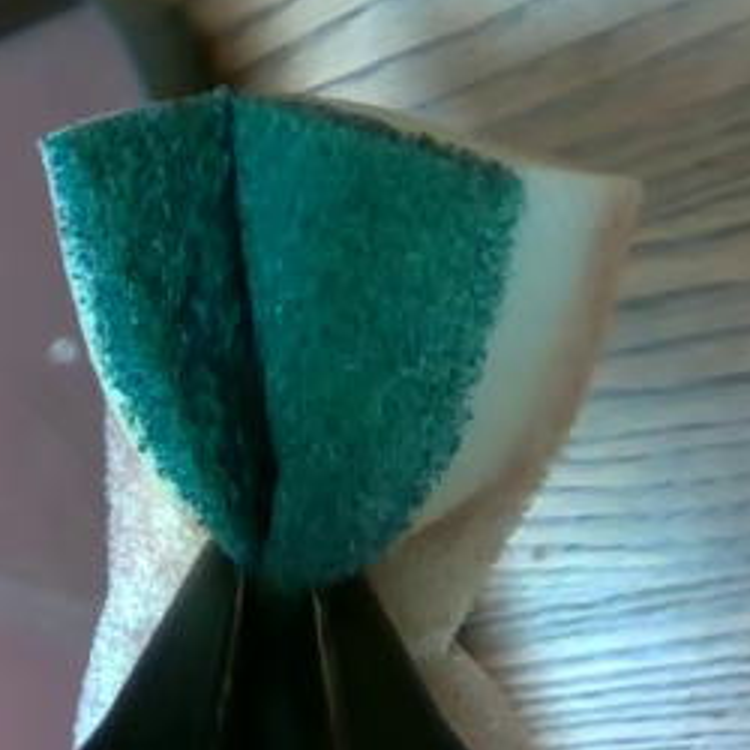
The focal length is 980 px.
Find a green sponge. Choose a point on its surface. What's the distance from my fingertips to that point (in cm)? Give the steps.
Where the fingertips would meet: at (271, 594), depth ≈ 9.5 cm
Green sponge: at (286, 235), depth ≈ 8.5 cm
Forward = object depth - fingertip depth = 8.5 - 9.5 = -1.0 cm
Right of the fingertips ≈ 0.1 cm
Down from the fingertips ≈ -3.5 cm
Distance = sqrt(forward^2 + right^2 + down^2) = sqrt((-1.0)^2 + 0.1^2 + (-3.5)^2) = 3.6 cm
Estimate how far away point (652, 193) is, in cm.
17.6
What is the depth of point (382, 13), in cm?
18.4
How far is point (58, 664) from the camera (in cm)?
25.8
